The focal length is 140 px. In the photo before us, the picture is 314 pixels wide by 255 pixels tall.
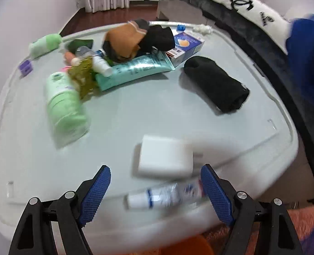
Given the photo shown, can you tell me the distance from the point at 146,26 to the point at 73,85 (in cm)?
13.6

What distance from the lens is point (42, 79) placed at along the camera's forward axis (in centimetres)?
19.0

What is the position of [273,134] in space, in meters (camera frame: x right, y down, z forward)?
(0.214, 0.010, 0.191)

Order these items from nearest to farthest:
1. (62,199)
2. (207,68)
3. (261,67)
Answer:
(62,199) < (207,68) < (261,67)

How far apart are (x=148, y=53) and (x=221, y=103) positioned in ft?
0.439

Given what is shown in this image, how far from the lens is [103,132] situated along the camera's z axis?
161mm

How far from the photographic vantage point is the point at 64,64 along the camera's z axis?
0.690 feet

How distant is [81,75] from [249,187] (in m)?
0.271

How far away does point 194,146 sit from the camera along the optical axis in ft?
0.544

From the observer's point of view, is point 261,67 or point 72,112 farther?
point 261,67

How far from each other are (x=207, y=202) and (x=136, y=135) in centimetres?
11.5

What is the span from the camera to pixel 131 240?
0.107m

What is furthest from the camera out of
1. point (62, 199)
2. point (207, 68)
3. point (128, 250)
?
point (207, 68)

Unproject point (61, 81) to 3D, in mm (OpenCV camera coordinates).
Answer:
(-120, -58, 141)

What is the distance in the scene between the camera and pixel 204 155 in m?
0.161

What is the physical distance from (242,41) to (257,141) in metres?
0.373

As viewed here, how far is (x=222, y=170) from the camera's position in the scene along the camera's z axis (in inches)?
6.07

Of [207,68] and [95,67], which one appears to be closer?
[95,67]

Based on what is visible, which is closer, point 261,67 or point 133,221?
point 133,221

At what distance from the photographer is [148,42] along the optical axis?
7.02 inches

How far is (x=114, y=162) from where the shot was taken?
146 millimetres

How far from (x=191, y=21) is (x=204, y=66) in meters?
0.728

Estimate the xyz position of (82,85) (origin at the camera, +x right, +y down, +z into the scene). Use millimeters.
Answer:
(-105, -60, 171)
